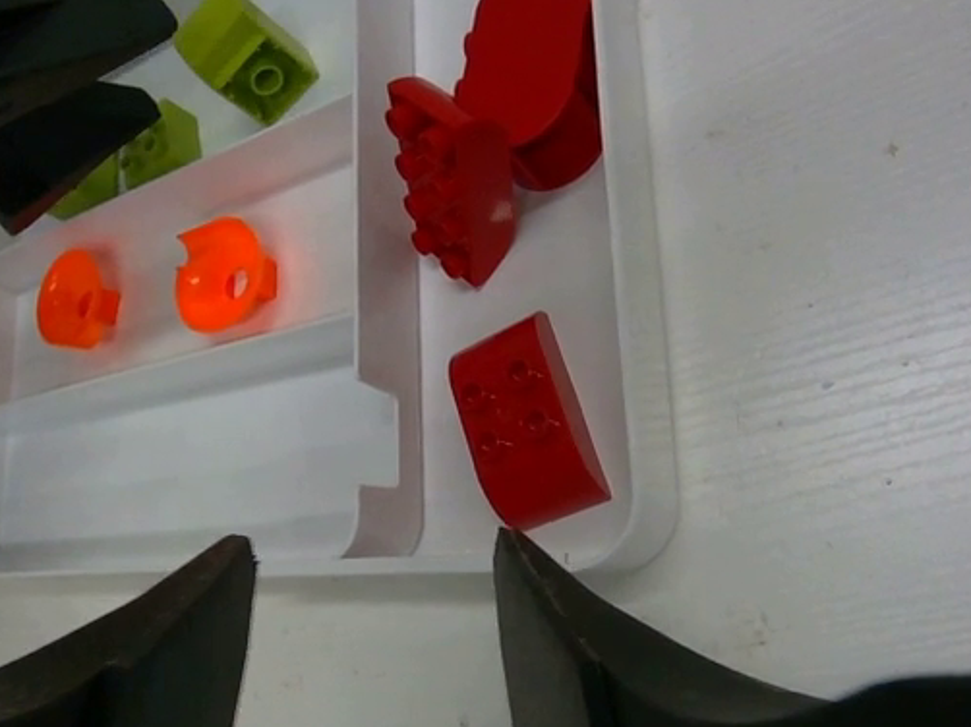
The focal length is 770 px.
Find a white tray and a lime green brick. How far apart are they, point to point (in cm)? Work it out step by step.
White tray: pixel (300, 430), depth ≈ 29.2 cm
Lime green brick: pixel (248, 58), depth ≈ 29.6 cm
Difference across the image ≈ 14.7 cm
Depth difference = 29.6 - 29.2 = 0.4 cm
Total distance = sqrt(difference across the image^2 + depth difference^2) = sqrt(14.7^2 + 0.4^2) = 14.7 cm
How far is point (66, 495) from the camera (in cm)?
36.9
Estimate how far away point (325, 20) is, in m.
0.32
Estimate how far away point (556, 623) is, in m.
0.10
